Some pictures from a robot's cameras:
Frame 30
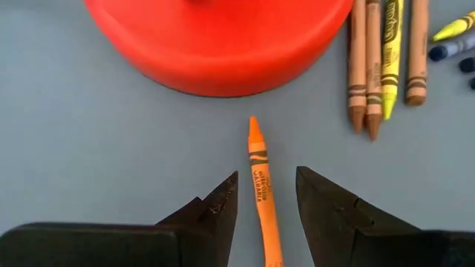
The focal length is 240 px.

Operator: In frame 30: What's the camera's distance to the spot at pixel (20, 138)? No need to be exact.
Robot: 5 in
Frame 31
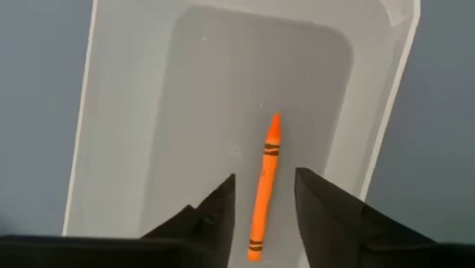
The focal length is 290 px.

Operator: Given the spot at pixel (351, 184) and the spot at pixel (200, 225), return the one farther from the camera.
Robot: the spot at pixel (351, 184)
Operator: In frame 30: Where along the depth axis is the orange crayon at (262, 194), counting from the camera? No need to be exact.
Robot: 4 in
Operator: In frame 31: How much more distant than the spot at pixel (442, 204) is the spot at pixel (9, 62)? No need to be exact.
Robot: 2 in
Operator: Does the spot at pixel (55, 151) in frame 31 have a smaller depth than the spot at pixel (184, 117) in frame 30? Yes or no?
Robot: no
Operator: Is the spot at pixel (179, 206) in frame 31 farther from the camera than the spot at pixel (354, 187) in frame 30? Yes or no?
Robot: yes
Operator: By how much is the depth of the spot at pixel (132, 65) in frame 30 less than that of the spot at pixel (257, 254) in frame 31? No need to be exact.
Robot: 2 in
